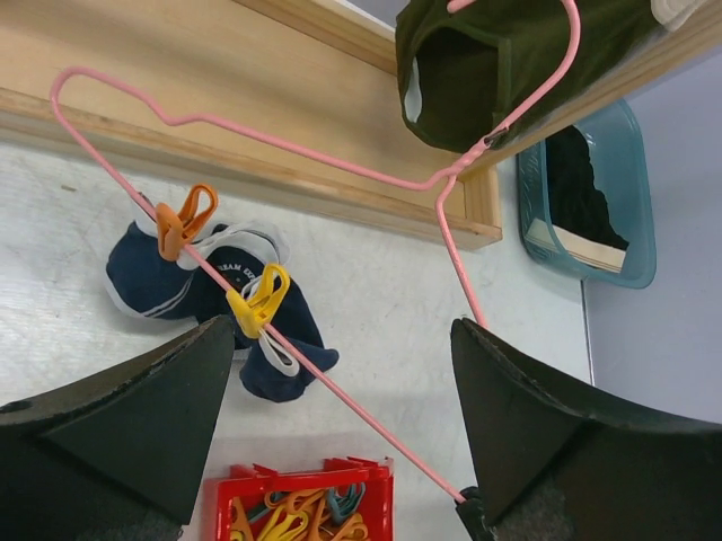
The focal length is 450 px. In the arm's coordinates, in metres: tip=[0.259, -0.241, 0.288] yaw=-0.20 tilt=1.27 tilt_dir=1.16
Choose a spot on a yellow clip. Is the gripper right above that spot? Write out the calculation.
Yellow clip: pixel (254, 312)
Spot straight below the gripper: (170, 378)
Error right in the image ≈ 0.009 m
Error up in the image ≈ 0.026 m
Image right, in the arm's axes = (cos(yaw), sin(yaw)) = (cos(-0.20), sin(-0.20)) = (0.980, -0.199)
Image up, in the arm's axes = (-sin(yaw), cos(yaw)) = (0.199, 0.980)
Move = error right × image right + error up × image up = 0.009 × (0.980, -0.199) + 0.026 × (0.199, 0.980) = (0.014, 0.024) m
Goal = tip + move = (0.259, -0.241) + (0.014, 0.024) = (0.273, -0.217) m
Length of the move = √(0.014² + 0.024²) = 0.028 m
Lined up (within 0.02 m)? 0.028 ≥ 0.02, so no
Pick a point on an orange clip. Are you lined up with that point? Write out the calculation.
Orange clip: pixel (178, 228)
Spot straight below the gripper: (170, 378)
Error right in the image ≈ -0.035 m
Error up in the image ≈ 0.072 m
Image right, in the arm's axes = (cos(yaw), sin(yaw)) = (cos(-0.20), sin(-0.20)) = (0.980, -0.199)
Image up, in the arm's axes = (-sin(yaw), cos(yaw)) = (0.199, 0.980)
Move = error right × image right + error up × image up = -0.035 × (0.980, -0.199) + 0.072 × (0.199, 0.980) = (-0.020, 0.078) m
Goal = tip + move = (0.259, -0.241) + (-0.020, 0.078) = (0.239, -0.163) m
Length of the move = √((-0.020)² + 0.078²) = 0.081 m
Lined up (within 0.02 m)? 0.081 ≥ 0.02, so no
